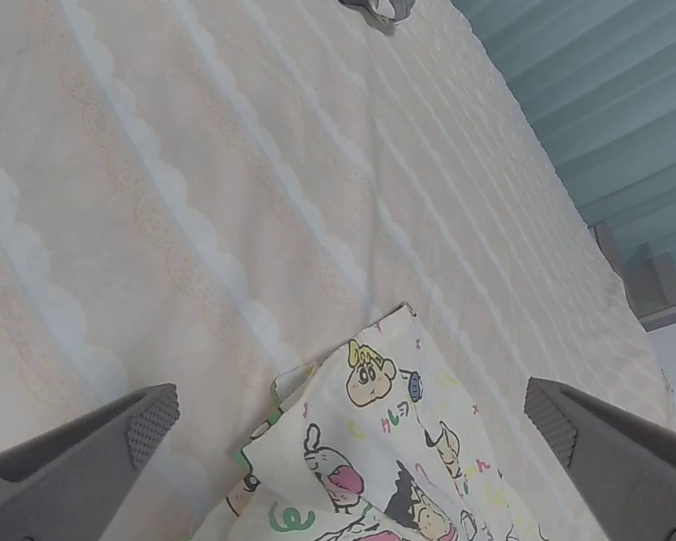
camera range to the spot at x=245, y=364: 180mm
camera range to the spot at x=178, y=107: 191mm
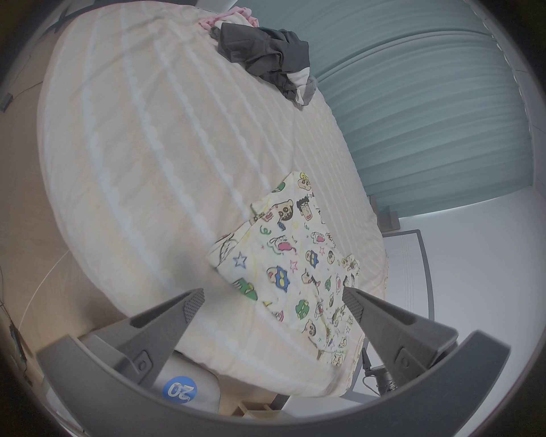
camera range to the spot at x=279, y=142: 351mm
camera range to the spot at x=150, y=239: 139mm
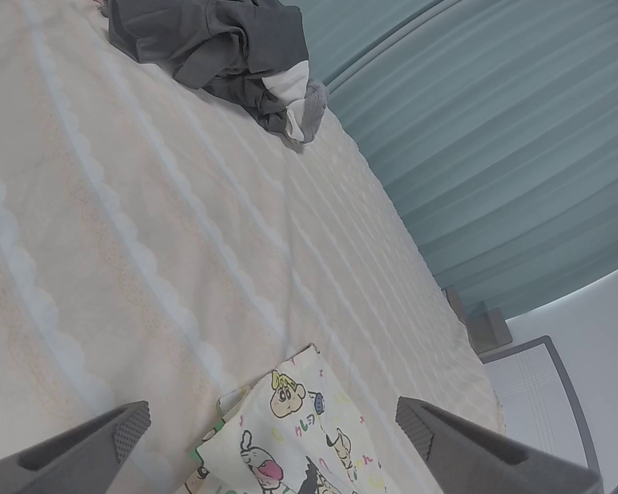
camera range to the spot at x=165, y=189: 210mm
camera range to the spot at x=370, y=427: 280mm
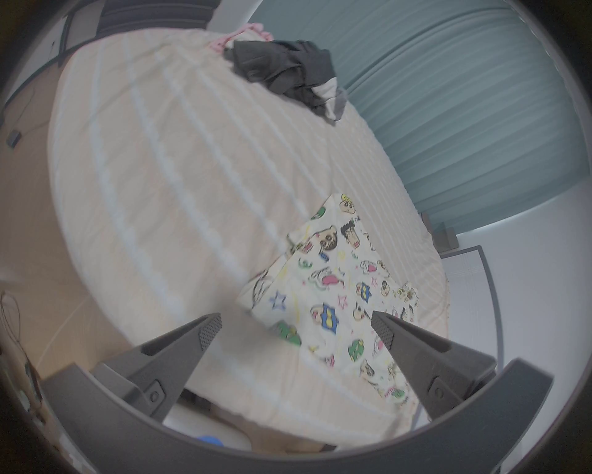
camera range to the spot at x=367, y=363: 261mm
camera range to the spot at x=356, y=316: 261mm
